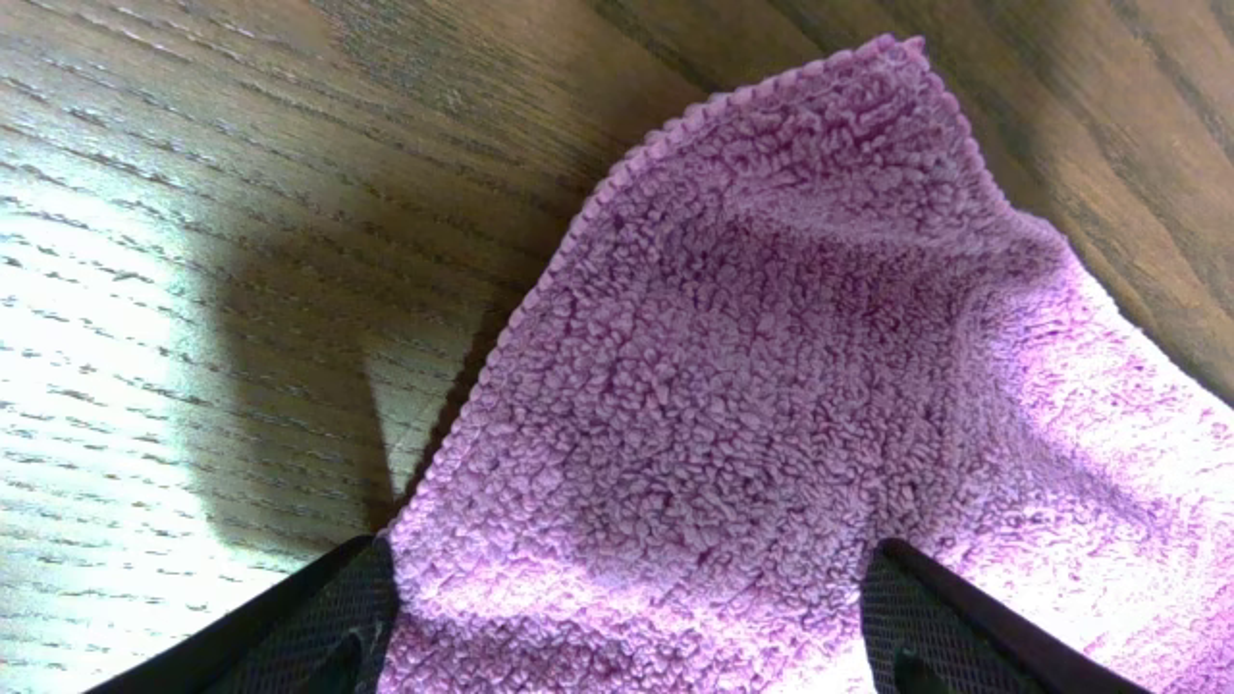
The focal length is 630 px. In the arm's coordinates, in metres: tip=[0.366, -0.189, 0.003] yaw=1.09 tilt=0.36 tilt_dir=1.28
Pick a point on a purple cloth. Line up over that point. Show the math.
Purple cloth: pixel (820, 359)
Where the gripper would land: (613, 566)
Gap right in the image ≈ 0.036 m
Gap up in the image ≈ 0.028 m
Image right, in the arm's axes = (cos(yaw), sin(yaw)) = (cos(1.09), sin(1.09)) = (0.462, 0.887)
Image up, in the arm's axes = (-sin(yaw), cos(yaw)) = (-0.887, 0.462)
Move = gap right · image right + gap up · image up = 0.036 · (0.462, 0.887) + 0.028 · (-0.887, 0.462) = (-0.008, 0.045) m
Goal = tip + move = (0.366, -0.189) + (-0.008, 0.045) = (0.358, -0.144) m
Distance to move = √((-0.008)² + 0.045²) = 0.046 m
Lined up before the move (within 0.02 m)? 0.046 ≥ 0.02, so no
